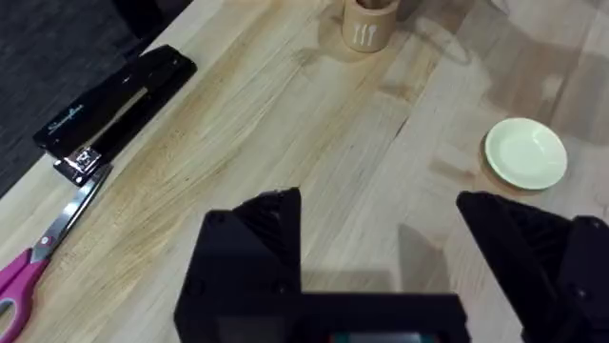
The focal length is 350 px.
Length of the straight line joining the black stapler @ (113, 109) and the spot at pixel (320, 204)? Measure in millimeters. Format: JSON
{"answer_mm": 228}

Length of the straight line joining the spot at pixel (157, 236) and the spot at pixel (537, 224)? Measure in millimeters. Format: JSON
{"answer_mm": 313}

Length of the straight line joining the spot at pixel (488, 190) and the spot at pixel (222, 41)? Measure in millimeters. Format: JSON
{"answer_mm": 349}

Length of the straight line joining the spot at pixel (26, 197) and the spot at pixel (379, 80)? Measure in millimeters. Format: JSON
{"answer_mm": 400}

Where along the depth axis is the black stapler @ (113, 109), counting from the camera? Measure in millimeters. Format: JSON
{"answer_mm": 347}

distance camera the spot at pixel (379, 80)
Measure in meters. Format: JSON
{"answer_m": 0.404}

